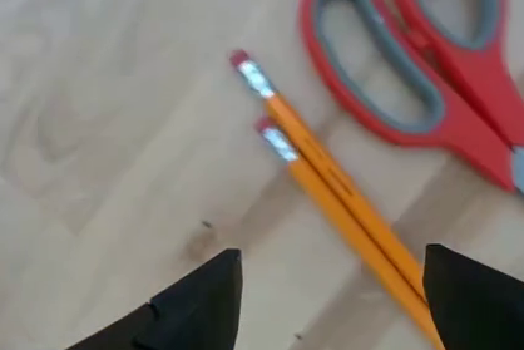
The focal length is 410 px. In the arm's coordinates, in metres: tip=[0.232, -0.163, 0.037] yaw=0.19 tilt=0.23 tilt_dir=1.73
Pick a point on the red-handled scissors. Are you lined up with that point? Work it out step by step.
Red-handled scissors: at (458, 79)
Going straight down, the gripper lands at: (318, 225)
Error right in the picture ~ 0.049 m
Error up in the picture ~ 0.053 m
Picture right, in the arm's axes = (cos(yaw), sin(yaw)) = (cos(0.19), sin(0.19)) = (0.982, 0.189)
Picture up, in the arm's axes = (-sin(yaw), cos(yaw)) = (-0.189, 0.982)
Move = error right * picture right + error up * picture up = 0.049 * (0.982, 0.189) + 0.053 * (-0.189, 0.982) = (0.038, 0.061) m
Goal = tip + move = (0.232, -0.163) + (0.038, 0.061) = (0.270, -0.102) m
Distance to move = sqrt(0.038**2 + 0.061**2) = 0.072 m
Lined up (within 0.02 m)? 0.072 >= 0.02, so no
